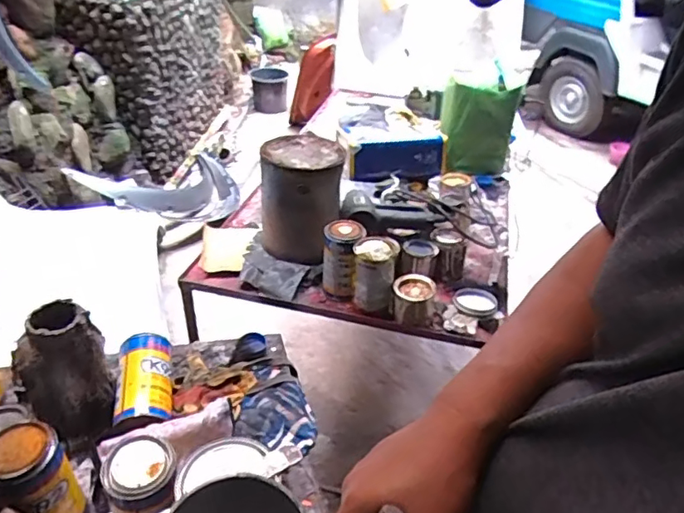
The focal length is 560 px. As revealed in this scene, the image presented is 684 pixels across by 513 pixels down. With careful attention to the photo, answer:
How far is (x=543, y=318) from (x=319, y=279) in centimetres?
67.7

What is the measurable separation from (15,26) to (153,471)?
2.47m

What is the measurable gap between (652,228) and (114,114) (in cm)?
263.8

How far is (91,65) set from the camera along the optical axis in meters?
2.52

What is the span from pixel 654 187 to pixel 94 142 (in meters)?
2.63

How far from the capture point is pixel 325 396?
1.76m

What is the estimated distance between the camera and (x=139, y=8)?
2.43 metres

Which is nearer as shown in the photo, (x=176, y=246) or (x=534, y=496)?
(x=534, y=496)

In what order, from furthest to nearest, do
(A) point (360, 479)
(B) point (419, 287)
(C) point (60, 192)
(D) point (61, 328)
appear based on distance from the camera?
(C) point (60, 192) > (B) point (419, 287) > (D) point (61, 328) > (A) point (360, 479)

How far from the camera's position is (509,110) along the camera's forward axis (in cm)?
138.6

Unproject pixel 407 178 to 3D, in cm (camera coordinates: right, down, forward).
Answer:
(16.4, -19.5, 140.6)

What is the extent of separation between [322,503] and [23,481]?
1.111ft

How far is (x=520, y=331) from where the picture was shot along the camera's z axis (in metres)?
0.42

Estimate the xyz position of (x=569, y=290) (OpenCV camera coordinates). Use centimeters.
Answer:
(17.7, 2.6, 43.6)

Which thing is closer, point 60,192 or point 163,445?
point 163,445

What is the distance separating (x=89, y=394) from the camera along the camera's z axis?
0.69 m

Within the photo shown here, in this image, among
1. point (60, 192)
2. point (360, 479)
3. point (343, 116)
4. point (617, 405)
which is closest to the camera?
point (617, 405)

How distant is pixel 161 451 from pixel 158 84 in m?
2.42

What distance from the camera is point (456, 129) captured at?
1.40m

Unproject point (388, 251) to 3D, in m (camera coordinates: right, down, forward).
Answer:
(0.079, -0.008, 0.956)

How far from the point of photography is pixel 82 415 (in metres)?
0.73

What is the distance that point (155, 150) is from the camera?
109.55 inches

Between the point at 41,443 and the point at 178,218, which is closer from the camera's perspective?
the point at 41,443
